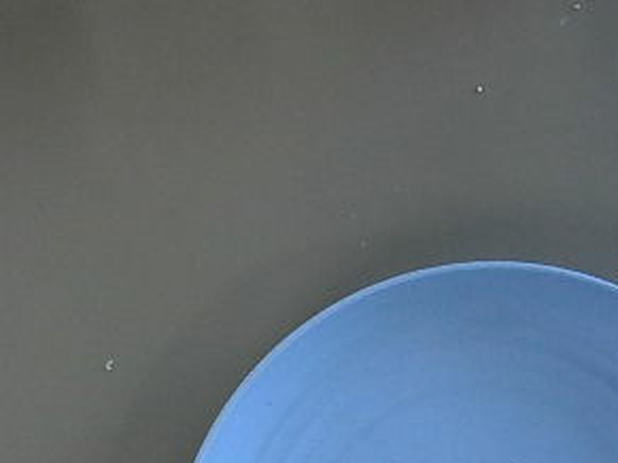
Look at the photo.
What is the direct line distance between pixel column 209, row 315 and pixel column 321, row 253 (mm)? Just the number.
48

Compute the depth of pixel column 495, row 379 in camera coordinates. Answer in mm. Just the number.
360

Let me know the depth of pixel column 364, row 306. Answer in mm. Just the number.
347

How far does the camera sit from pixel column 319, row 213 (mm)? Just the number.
372

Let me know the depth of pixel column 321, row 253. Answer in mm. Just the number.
371

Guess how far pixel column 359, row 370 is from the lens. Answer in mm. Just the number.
355

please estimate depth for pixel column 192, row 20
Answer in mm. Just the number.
376

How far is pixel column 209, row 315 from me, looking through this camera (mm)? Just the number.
368

